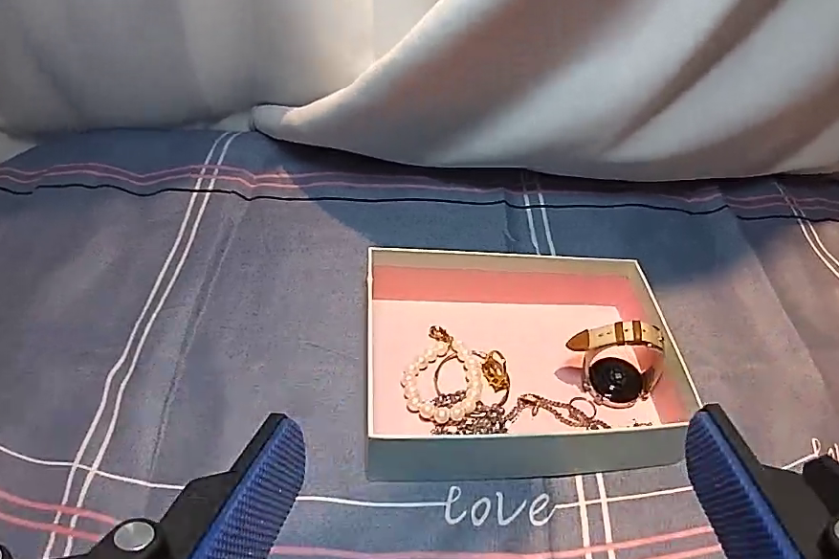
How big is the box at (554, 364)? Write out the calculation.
Real size ≈ 21.1 cm
Opposite edges: (366, 364), (683, 364)
Apparent size = 683 - 366 = 317 px
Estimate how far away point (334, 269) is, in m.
0.44
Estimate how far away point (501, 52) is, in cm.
36.4
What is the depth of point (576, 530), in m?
0.32
